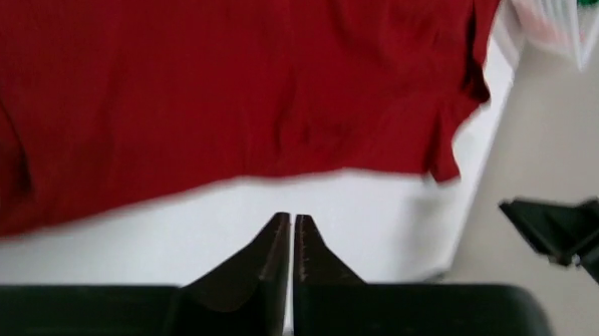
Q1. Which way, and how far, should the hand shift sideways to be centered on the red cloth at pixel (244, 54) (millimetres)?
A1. left 34 mm

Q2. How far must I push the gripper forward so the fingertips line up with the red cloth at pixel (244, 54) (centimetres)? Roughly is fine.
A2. 13 cm

